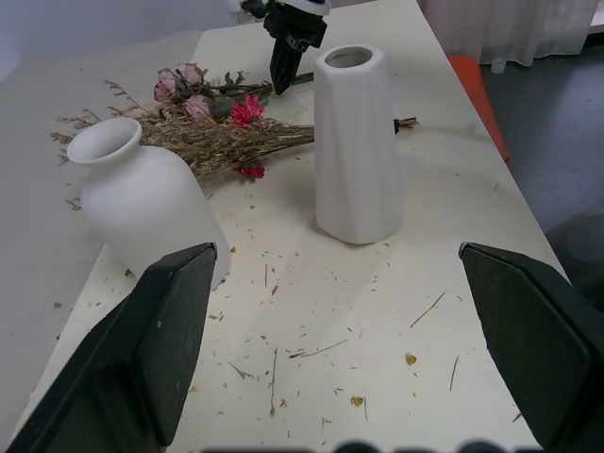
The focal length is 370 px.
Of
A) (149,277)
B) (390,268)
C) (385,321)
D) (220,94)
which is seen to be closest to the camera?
(149,277)

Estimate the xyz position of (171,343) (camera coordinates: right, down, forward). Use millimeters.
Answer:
(-25, 22, 71)

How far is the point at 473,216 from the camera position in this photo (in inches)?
11.83

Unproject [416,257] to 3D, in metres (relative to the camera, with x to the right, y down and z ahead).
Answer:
(0.087, 0.021, 0.283)

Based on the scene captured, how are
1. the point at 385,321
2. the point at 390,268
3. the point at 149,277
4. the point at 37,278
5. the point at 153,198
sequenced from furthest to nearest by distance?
1. the point at 37,278
2. the point at 390,268
3. the point at 385,321
4. the point at 153,198
5. the point at 149,277

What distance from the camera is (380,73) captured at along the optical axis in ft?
0.729

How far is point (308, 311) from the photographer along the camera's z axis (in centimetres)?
26.7

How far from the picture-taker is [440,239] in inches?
11.44

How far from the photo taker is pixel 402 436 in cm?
20.5

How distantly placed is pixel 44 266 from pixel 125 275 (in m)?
0.096

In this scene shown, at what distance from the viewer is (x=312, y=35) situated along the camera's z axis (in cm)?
40.9

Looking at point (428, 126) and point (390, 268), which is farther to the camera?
point (428, 126)

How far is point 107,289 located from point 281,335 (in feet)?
0.533

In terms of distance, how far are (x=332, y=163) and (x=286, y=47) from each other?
0.248 meters

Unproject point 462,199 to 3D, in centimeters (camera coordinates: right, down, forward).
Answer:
(13.7, -2.6, 31.5)

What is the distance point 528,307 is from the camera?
7.2 centimetres

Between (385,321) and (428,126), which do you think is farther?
(428,126)

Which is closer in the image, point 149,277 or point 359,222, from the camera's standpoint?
point 149,277

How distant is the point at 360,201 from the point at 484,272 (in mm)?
177

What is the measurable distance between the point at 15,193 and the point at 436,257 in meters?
0.480

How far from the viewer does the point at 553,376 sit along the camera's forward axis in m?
0.066

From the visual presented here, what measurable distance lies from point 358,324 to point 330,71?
164 millimetres

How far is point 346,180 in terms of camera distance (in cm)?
25.4
